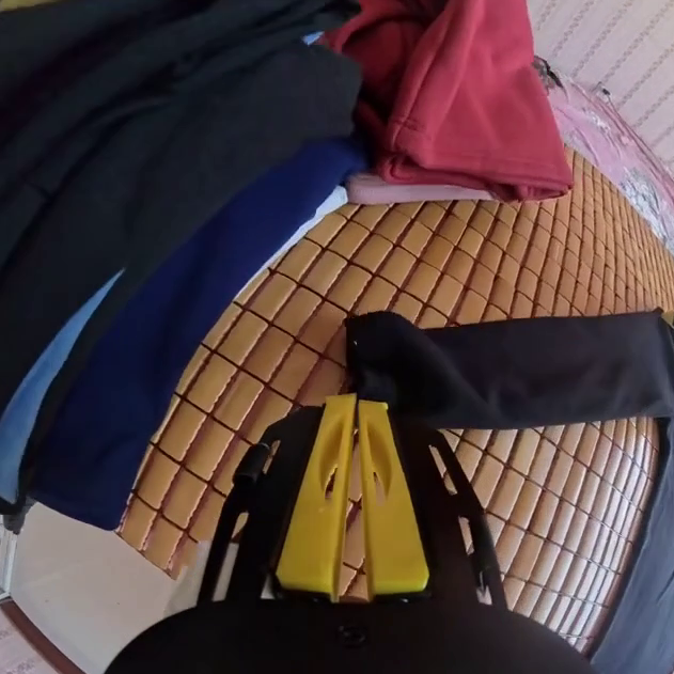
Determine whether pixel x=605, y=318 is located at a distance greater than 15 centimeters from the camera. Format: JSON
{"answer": true}
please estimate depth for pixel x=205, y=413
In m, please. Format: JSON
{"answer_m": 0.202}
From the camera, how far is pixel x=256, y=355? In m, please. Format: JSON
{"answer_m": 0.220}
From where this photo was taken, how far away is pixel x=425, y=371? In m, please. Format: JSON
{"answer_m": 0.204}
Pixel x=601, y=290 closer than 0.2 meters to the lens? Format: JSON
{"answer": false}
